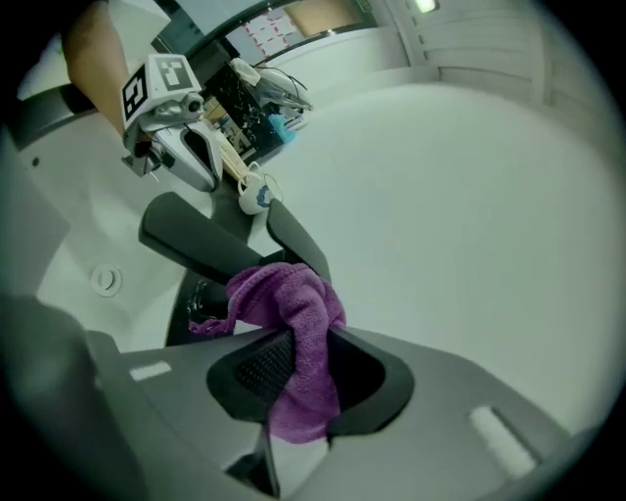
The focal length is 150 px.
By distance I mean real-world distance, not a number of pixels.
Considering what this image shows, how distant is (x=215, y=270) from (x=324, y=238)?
0.166 metres

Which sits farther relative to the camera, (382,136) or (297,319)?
(382,136)

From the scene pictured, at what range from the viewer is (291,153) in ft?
1.968

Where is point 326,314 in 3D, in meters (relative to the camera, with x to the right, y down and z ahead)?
(0.008, 0.045, 0.097)

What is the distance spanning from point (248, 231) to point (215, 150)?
208 mm

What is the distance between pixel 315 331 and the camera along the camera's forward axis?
92mm

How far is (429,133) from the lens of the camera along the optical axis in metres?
0.271

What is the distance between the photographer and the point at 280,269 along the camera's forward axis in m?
0.101

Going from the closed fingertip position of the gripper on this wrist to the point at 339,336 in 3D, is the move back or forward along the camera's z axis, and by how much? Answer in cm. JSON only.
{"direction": "back", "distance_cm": 2.5}

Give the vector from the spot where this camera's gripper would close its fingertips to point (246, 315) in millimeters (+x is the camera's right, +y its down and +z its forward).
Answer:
(-42, -5, -9)

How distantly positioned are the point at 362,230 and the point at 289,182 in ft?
1.009

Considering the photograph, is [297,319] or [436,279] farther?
[436,279]

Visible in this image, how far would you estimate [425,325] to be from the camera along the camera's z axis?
0.116 meters

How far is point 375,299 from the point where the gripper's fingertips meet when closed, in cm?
8.9

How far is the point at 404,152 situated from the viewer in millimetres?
269

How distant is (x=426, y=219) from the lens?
172mm

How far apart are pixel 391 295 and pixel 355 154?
0.366 meters

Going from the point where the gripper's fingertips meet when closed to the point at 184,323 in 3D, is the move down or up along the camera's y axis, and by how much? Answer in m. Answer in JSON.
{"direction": "down", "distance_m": 0.045}

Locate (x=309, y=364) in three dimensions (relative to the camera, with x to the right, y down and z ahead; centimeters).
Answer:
(-0.3, 7.4, 8.1)

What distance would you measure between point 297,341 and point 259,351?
36mm

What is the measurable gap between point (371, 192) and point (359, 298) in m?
0.188

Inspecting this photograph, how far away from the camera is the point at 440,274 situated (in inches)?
5.23

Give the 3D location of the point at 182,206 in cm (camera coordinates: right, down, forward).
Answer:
(-9.8, -3.2, 8.6)

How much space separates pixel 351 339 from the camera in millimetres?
75

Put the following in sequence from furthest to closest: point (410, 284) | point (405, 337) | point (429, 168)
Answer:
point (429, 168) → point (410, 284) → point (405, 337)

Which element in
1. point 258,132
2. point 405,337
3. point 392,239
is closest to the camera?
point 405,337

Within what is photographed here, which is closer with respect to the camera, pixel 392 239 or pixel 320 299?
pixel 320 299
